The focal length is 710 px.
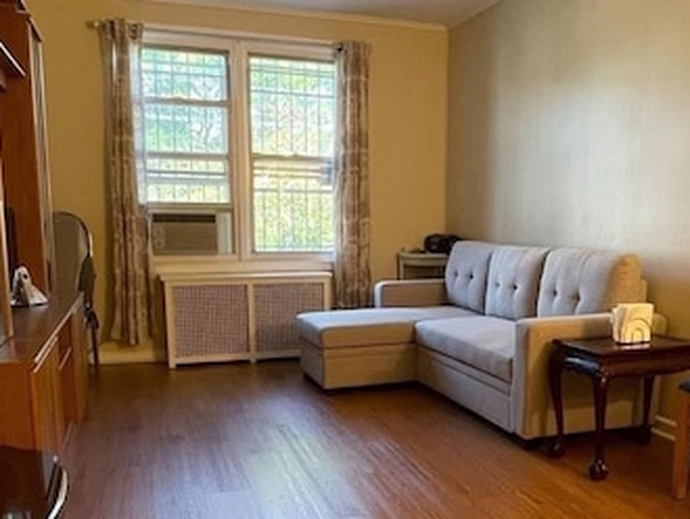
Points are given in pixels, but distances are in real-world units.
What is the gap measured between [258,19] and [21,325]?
343 cm

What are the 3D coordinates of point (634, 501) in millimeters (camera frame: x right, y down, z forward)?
(1118, 929, 2593)

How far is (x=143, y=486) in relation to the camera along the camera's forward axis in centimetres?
287

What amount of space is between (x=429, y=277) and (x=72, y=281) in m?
2.62

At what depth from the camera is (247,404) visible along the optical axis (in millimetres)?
4127

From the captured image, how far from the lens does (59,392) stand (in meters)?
2.89

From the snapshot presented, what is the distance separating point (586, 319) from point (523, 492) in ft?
3.03

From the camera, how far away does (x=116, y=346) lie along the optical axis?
5308 millimetres

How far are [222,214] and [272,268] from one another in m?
0.55

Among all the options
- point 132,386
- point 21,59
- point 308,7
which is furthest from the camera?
point 308,7

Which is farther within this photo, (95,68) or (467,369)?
(95,68)

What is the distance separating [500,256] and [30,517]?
3472mm

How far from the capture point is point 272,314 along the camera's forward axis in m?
5.34

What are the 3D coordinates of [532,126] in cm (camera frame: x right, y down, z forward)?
(121, -84, 465)

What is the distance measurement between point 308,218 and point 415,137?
1.09m

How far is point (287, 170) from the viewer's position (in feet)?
18.6

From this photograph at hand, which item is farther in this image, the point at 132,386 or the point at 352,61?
the point at 352,61

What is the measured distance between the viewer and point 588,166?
4.05 m

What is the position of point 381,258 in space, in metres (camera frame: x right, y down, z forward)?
(0.31, 0.00, 5.85)

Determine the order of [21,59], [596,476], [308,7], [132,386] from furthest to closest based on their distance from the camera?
[308,7]
[132,386]
[21,59]
[596,476]

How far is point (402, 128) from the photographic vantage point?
5.85m

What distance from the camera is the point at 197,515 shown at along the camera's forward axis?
257 cm
